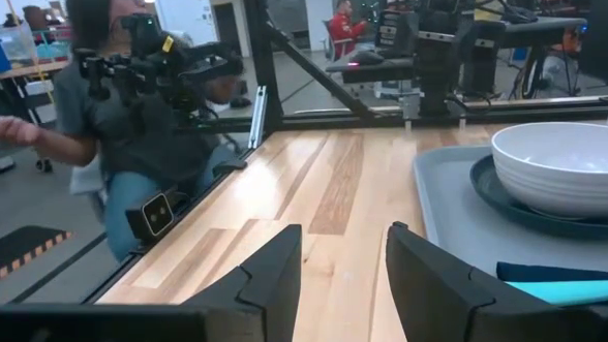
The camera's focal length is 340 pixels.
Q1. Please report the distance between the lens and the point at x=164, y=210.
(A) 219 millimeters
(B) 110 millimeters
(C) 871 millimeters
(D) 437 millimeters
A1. D

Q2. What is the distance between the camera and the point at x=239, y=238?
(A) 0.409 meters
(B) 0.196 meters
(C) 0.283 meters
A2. A

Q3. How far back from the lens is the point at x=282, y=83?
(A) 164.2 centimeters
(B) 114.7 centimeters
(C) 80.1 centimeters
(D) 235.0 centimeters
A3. C

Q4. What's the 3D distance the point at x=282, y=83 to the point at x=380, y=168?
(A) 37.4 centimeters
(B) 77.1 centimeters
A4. A

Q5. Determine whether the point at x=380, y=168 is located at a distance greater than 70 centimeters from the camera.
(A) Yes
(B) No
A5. B

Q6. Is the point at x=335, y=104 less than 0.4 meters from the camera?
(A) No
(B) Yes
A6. A

